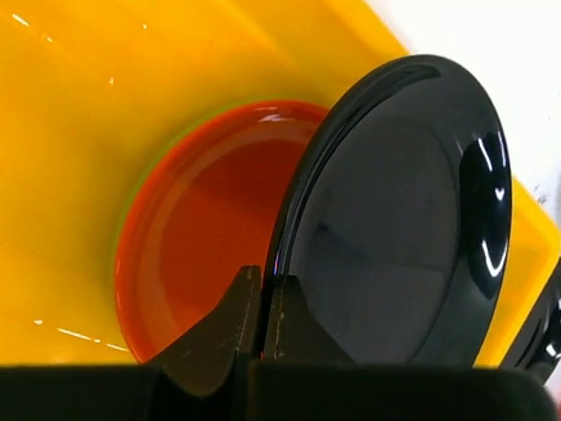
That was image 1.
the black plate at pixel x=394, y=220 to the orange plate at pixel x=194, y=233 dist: 8.7 cm
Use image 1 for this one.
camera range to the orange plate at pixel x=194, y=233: 22.2 cm
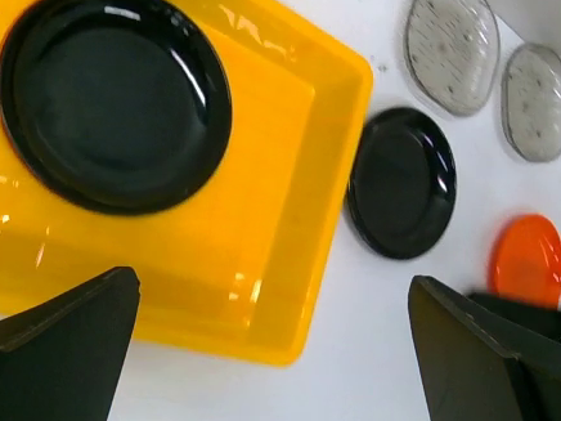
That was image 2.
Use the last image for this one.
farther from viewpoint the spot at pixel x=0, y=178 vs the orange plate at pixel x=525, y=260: the orange plate at pixel x=525, y=260
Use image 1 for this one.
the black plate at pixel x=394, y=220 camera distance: 18.9 cm
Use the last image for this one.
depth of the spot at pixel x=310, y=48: 38.6 cm
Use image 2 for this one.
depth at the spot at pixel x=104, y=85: 32.8 cm
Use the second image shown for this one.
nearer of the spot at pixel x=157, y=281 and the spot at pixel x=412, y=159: the spot at pixel x=157, y=281
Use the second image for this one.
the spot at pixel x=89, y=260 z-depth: 34.6 cm
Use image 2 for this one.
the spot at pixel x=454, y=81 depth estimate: 55.0 cm
